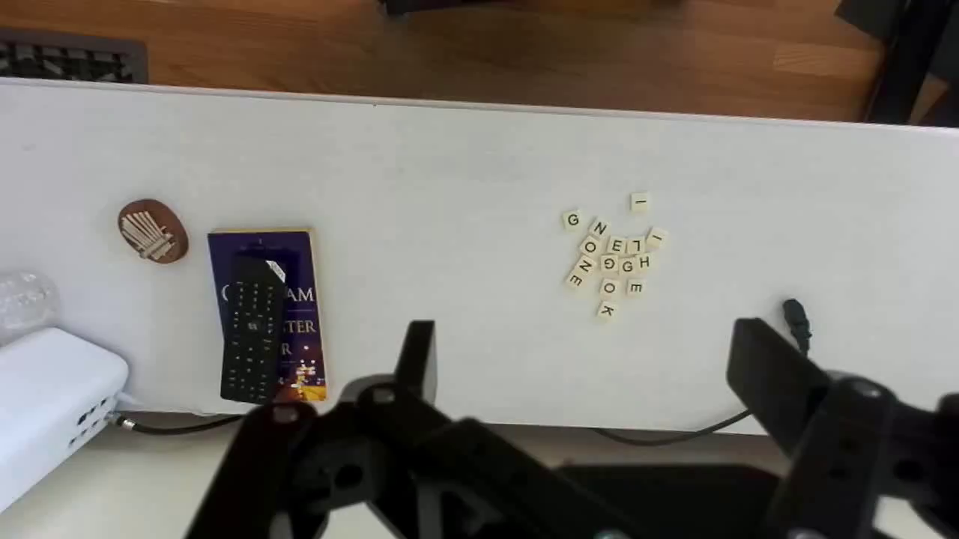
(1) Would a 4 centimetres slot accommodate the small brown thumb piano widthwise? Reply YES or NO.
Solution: NO.
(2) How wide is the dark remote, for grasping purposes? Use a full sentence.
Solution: The real-world width of the dark remote is close to 5.8 centimetres.
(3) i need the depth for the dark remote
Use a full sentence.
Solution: From the lens, the dark remote is about 56.9 centimetres away.
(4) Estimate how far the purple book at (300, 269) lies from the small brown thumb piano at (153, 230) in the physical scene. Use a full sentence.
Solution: The small brown thumb piano and the purple book sit about 16.9 centimetres from each other.
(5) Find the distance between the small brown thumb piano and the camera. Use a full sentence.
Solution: The small brown thumb piano lies at roughly 58.8 centimetres from the camera.
